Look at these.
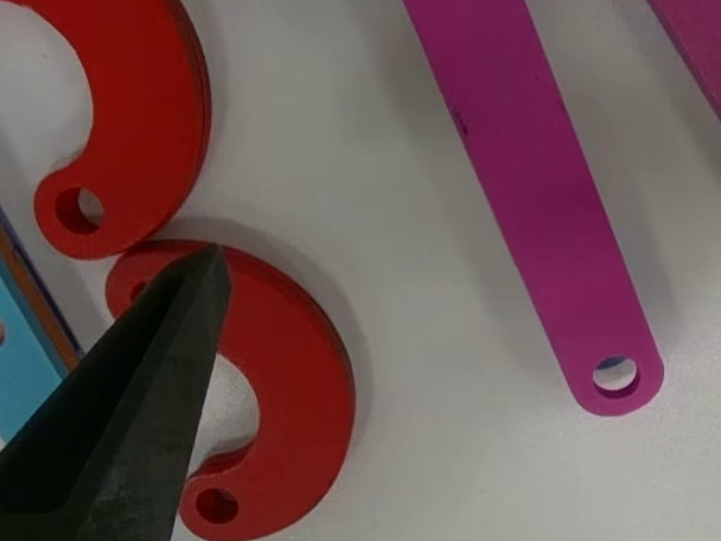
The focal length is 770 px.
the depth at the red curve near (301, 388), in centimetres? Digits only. 16.6
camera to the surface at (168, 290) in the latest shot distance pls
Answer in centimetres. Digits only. 11.2
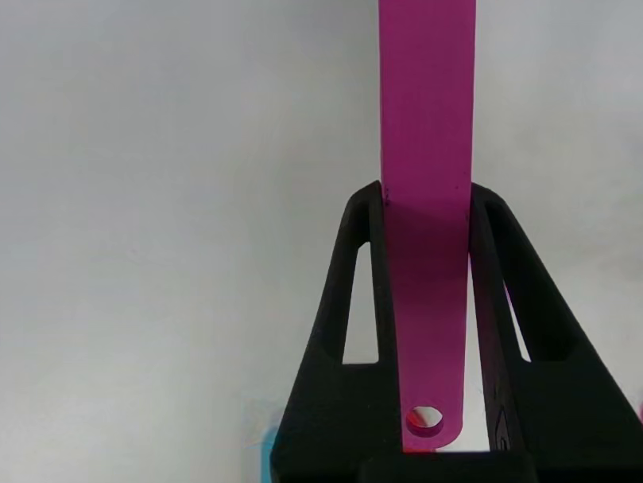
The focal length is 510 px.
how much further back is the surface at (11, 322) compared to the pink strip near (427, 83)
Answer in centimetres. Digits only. 13.5
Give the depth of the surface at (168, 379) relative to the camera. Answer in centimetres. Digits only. 23.5
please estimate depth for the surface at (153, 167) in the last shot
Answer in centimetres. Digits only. 23.4
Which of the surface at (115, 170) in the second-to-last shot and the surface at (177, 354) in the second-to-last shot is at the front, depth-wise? surface at (177, 354) in the second-to-last shot
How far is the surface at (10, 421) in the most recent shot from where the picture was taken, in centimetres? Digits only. 24.6
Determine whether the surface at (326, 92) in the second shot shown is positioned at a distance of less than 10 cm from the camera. no
